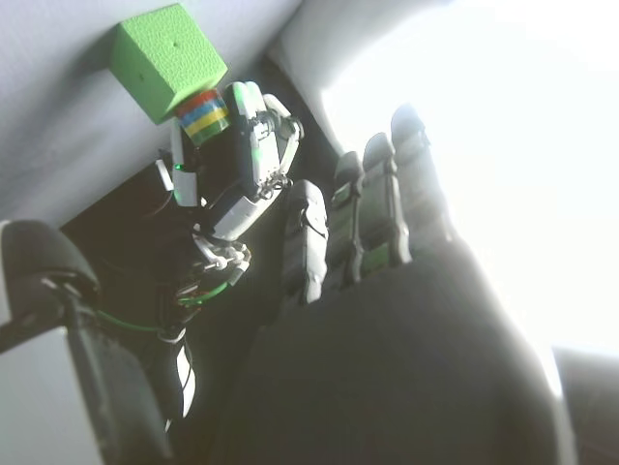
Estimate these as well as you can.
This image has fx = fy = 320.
From the camera, how far is the spot at pixel (186, 40)?
1. 25.4 centimeters 2. 10.1 centimeters 3. 16.0 centimeters
1. 25.4 centimeters

From the camera's point of view, is the spot at pixel (177, 25) more than 12 centimeters away?
1. No 2. Yes
2. Yes

Depth estimate for the spot at pixel (192, 63), please.
1. 25.5 centimeters 2. 6.3 centimeters 3. 3.2 centimeters 4. 12.7 centimeters
1. 25.5 centimeters

Any idea how far the spot at pixel (192, 63) is from the spot at pixel (177, 25)?
1. 1.7 centimeters 2. 5.8 centimeters 3. 3.2 centimeters 4. 0.9 centimeters
3. 3.2 centimeters

